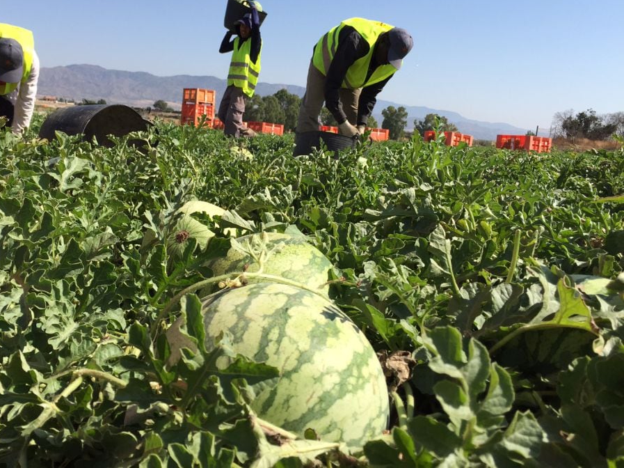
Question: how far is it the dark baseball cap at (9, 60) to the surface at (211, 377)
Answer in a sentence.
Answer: As the crow flies, the dark baseball cap at (9, 60) to the surface at (211, 377) is 2.68 m.

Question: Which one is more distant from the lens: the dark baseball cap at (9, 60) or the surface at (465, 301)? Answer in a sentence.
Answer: Comparing how far the dark baseball cap at (9, 60) and the surface at (465, 301) are from the camera, the farther is the dark baseball cap at (9, 60).

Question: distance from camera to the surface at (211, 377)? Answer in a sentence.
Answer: The camera's distance to the surface at (211, 377) comes out to 1.36 m.

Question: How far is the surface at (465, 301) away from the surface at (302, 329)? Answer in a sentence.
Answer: Between the surface at (465, 301) and the surface at (302, 329), the distance is 0.35 m.

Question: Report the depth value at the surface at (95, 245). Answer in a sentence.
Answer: Seen from the camera, the surface at (95, 245) lies at a depth of 1.60 m.

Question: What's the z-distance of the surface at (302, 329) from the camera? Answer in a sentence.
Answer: The camera sees the surface at (302, 329) at a depth of 1.47 m.

